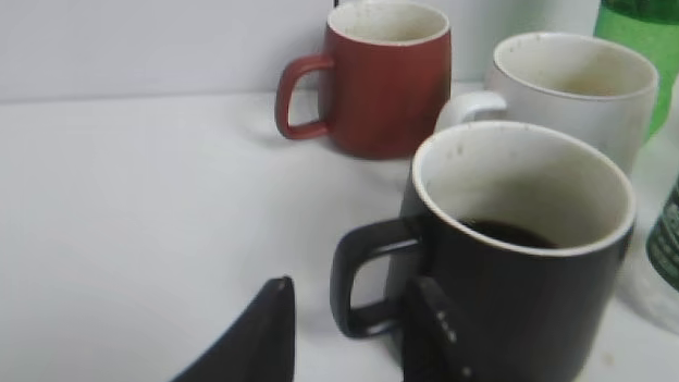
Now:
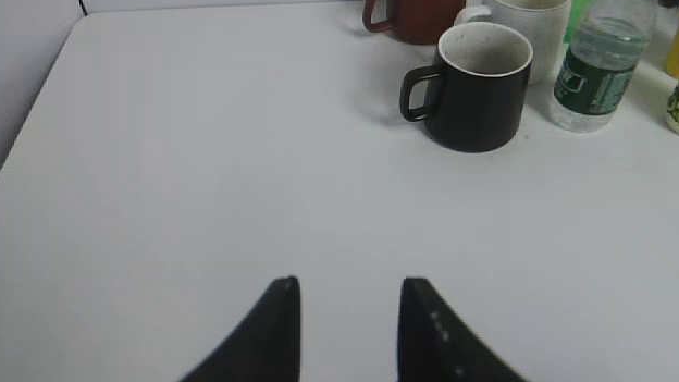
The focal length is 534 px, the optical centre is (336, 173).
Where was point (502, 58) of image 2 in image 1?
[546, 192]
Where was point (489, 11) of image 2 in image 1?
[502, 101]
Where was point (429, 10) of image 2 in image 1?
[389, 102]
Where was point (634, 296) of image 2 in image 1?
out of view
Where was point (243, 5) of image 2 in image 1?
[88, 99]
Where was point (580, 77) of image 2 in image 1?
out of view
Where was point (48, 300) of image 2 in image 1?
out of view
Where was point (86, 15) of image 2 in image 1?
out of view
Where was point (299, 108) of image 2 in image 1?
[128, 298]
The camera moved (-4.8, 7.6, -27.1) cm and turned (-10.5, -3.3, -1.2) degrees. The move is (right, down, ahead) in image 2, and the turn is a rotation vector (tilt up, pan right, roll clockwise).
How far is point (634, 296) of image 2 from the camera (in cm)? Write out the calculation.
In image 1: out of view, so can't triangulate
Depth by eye: about 38.5 cm
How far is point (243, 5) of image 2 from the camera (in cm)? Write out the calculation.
In image 1: (88, 99)
Lens distortion: small
Corrected for the turn = (88, 99) rotated by (10.5, 3.3, 1.2) degrees = (117, -6)
Disparity in x = 117 - 243 = -126 px
Pixels from centre = 117 - 336 = -219 px
Depth = (focal length * move right - pixels from centre * move ahead) / disparity = (534 * (-4.8) - (-219) * (-27.1)) / (-126) = (-2563.2 - 5934.9) / (-126) = -8498.1 / (-126) = 67.4 cm
